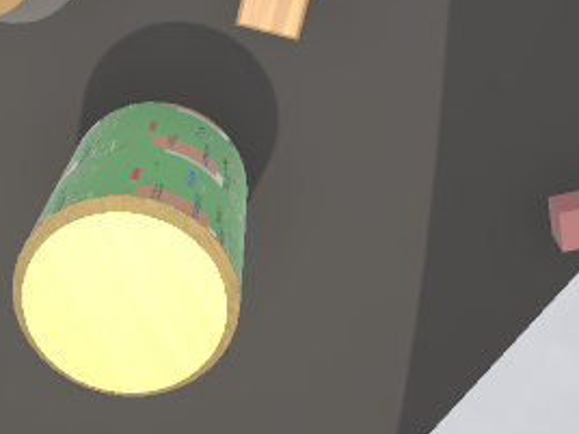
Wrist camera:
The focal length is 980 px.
Query: I'd like the distance from the camera to the can near (137, 253). Measure in cm. Tell me briefly.
Result: Looks like 30.7 centimeters.
Query: What's the distance from my viewpoint to the spot at (426, 312)? Measure in cm. Answer in a sentence.
Result: It's roughly 44.2 centimeters from the lens.
Query: Quick one: depth of the spot at (554, 268)? Measure in cm. Tell me briefly.
Result: Looks like 43.5 centimeters.
